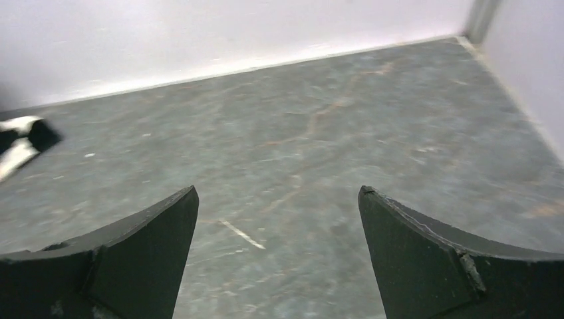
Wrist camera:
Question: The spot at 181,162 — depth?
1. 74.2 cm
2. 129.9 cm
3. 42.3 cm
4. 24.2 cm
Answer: 3

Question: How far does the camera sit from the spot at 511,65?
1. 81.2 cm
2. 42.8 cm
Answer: 2

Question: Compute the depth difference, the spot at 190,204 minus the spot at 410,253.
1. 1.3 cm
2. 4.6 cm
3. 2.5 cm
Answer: 2

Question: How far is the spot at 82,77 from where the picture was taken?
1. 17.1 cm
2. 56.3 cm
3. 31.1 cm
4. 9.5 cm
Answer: 2

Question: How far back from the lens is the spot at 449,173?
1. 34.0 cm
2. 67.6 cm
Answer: 1

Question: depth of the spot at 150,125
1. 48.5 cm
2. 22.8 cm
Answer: 1

